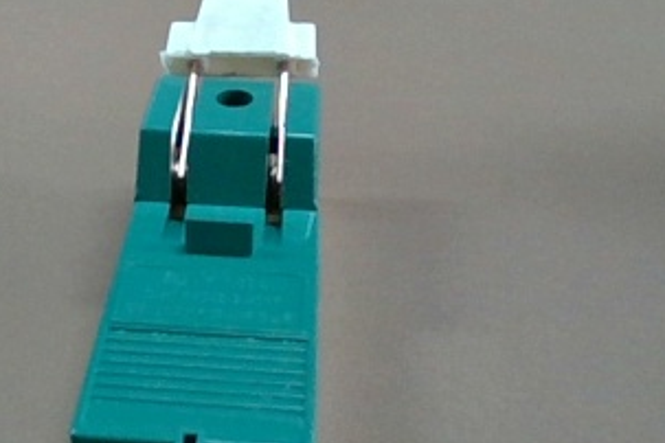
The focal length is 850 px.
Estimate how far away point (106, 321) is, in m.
0.169
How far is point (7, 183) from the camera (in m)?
0.258
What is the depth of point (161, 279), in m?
0.178
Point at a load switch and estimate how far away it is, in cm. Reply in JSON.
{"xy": [209, 332], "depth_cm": 16.7}
